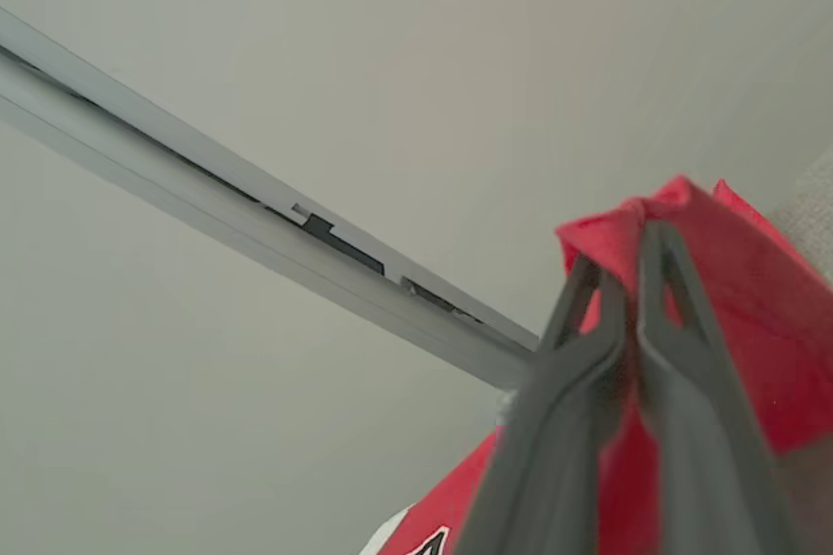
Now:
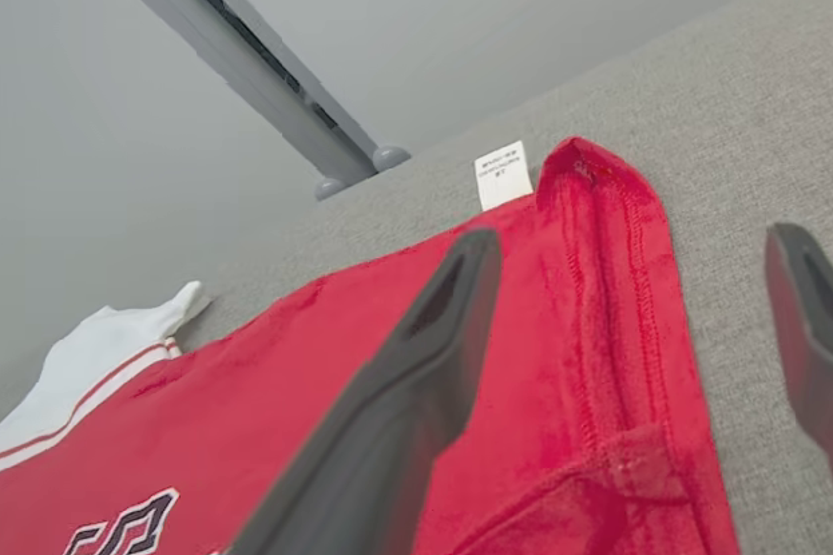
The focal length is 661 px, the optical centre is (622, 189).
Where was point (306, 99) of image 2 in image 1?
[464, 317]
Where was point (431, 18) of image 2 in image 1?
[561, 188]
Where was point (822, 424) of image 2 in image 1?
on the gripper
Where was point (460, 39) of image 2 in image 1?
[599, 199]
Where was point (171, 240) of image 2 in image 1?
[370, 503]
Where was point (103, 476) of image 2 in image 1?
out of view
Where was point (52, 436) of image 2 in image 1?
out of view
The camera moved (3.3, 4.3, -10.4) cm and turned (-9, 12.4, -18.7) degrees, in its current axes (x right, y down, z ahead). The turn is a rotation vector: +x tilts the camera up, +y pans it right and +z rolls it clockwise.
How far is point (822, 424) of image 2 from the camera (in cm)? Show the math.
Match in image 1: it moves with the camera, so can't triangulate
Depth ~ 8.0 cm
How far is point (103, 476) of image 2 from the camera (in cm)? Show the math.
Match in image 1: out of view, so can't triangulate
Depth ~ 27.5 cm
